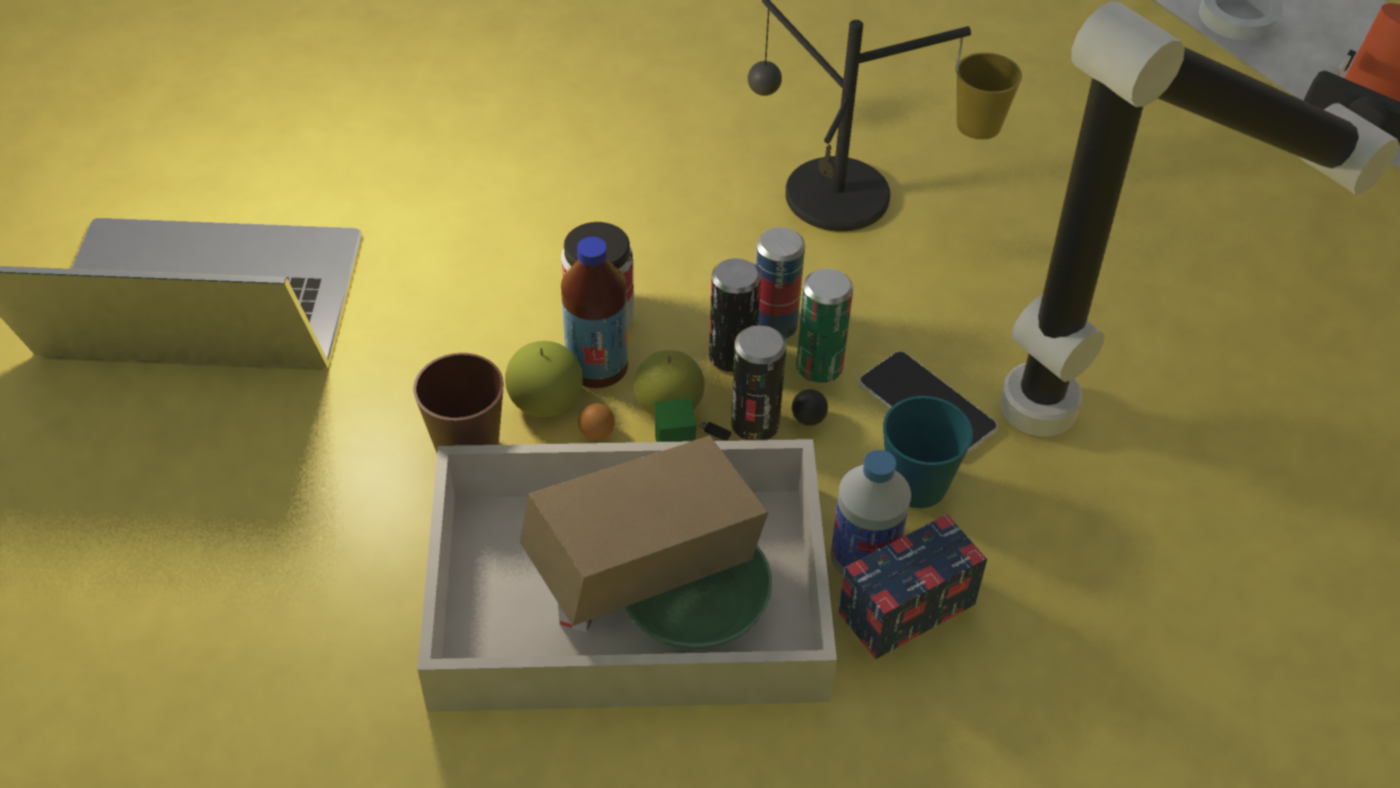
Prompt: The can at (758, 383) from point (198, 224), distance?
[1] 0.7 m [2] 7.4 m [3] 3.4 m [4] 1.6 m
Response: 1

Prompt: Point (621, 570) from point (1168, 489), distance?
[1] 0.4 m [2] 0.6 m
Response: 2

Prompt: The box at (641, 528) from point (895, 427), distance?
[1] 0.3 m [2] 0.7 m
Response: 1

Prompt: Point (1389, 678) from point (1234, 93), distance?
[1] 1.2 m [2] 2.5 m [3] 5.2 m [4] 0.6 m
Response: 4

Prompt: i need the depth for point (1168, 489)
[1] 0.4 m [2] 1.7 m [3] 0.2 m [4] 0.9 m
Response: 2

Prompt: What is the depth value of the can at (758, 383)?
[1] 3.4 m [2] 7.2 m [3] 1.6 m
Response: 3

